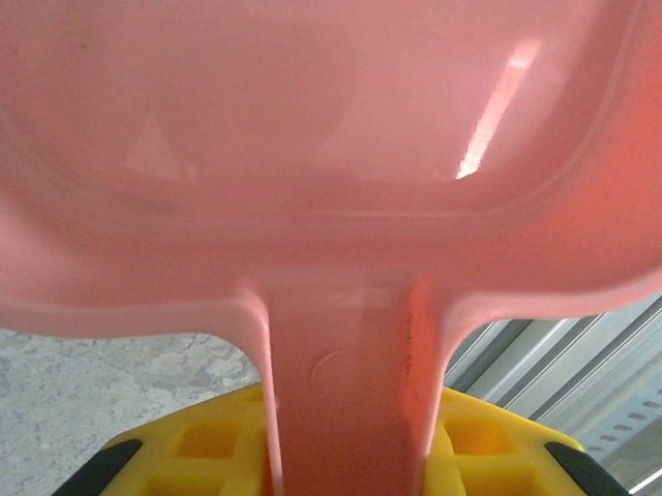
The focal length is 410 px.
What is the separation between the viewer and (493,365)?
0.195 metres

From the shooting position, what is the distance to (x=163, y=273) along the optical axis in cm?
6.5

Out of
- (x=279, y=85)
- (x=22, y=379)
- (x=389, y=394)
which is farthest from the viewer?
(x=22, y=379)

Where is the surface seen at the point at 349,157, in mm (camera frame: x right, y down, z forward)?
(3, -19, 85)

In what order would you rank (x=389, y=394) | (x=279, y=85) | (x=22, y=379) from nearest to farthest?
(x=389, y=394), (x=279, y=85), (x=22, y=379)

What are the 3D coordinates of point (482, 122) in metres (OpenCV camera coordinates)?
(0.031, -0.027, 0.087)

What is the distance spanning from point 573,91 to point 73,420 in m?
0.191

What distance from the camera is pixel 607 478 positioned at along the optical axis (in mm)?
56

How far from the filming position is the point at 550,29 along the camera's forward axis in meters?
0.082

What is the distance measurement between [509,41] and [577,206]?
0.036 m

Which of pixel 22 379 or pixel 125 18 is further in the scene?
pixel 22 379

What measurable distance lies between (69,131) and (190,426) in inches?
2.46

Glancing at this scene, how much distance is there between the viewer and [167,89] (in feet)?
0.266

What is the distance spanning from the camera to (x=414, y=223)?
0.080 m

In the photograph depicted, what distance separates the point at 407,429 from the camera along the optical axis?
2.46 inches

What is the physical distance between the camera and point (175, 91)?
0.266 feet

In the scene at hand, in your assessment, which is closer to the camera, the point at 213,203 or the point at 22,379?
the point at 213,203

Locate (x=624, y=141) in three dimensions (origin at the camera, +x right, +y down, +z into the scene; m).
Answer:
(0.057, -0.021, 0.079)

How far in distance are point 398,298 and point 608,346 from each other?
0.188 metres

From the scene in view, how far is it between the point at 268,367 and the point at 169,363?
10.3 cm

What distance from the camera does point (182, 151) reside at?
0.274ft

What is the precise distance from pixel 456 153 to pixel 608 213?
1.22 inches
